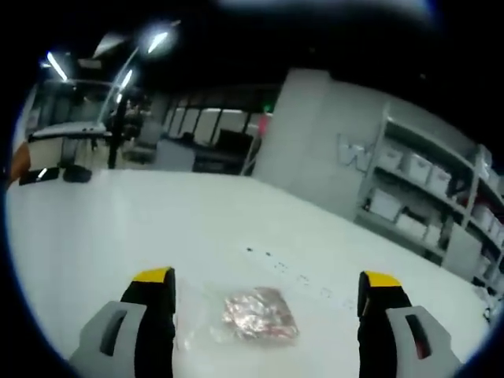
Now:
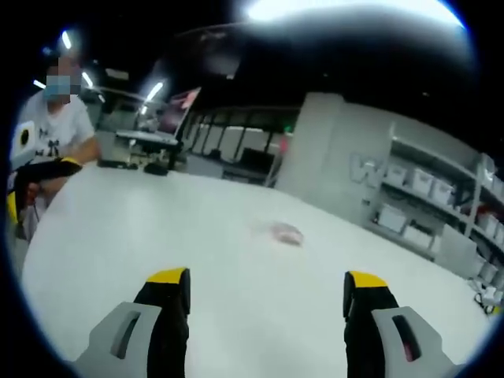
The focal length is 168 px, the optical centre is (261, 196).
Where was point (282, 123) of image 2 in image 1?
[261, 102]
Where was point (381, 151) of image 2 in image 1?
[372, 133]
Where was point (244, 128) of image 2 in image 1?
[221, 110]
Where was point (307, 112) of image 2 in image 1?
[289, 90]
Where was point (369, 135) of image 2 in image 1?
[359, 116]
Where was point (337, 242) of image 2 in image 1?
[349, 282]
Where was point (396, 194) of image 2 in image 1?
[389, 179]
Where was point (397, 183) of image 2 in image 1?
[391, 167]
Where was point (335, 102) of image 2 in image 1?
[321, 80]
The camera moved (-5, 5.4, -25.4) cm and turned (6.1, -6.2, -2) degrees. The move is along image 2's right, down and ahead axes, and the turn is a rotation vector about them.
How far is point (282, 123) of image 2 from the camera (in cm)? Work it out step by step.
Match in image 1: (261, 102)
Lens distortion: too large to triangulate
Estimated depth ≈ 361.1 cm
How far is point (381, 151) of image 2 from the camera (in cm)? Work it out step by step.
Match in image 1: (372, 133)
Lens distortion: too large to triangulate
Estimated depth ≈ 209.7 cm
